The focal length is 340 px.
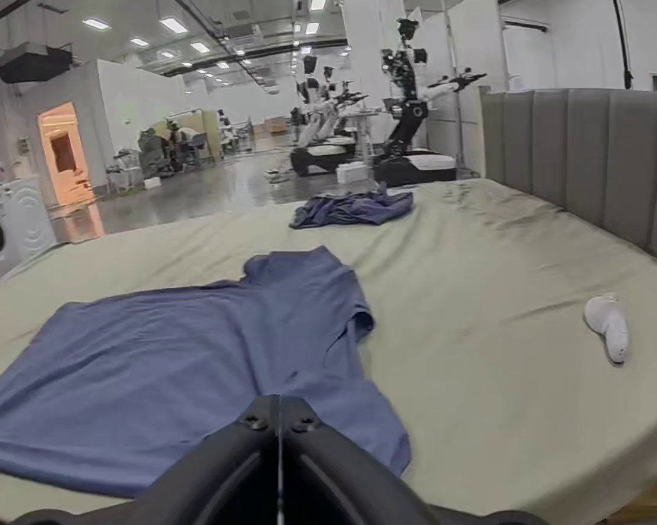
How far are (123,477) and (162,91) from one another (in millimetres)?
8983

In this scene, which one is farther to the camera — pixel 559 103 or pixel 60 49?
pixel 60 49

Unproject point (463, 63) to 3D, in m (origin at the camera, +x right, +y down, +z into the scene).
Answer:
(1.416, -1.959, 2.872)

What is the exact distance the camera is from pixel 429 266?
0.651m

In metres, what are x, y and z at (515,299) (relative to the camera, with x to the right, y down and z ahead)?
(0.310, 0.061, 0.511)

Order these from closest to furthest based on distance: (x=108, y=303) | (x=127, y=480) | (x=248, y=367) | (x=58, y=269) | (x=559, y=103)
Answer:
(x=127, y=480) → (x=248, y=367) → (x=108, y=303) → (x=559, y=103) → (x=58, y=269)

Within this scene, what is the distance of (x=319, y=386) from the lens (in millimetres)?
362

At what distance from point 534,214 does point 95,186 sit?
803.9 centimetres

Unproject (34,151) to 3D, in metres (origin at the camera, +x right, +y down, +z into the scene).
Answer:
(-6.786, -2.675, 5.600)

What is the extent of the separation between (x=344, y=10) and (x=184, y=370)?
683.0cm

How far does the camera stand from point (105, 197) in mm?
5795

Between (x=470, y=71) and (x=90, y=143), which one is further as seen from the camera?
(x=90, y=143)

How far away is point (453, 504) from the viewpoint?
0.770 feet

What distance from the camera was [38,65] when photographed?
425.8 centimetres

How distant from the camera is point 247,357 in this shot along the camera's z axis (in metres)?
0.432

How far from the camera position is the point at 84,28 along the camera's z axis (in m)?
5.598

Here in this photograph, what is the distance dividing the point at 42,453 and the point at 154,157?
7113mm

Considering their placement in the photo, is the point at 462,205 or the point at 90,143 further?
the point at 90,143

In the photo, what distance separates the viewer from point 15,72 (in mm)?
3991

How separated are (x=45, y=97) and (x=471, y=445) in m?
8.981

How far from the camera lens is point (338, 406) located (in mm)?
337

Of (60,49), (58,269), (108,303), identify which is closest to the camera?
(108,303)

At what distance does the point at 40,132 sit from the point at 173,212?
18.557ft
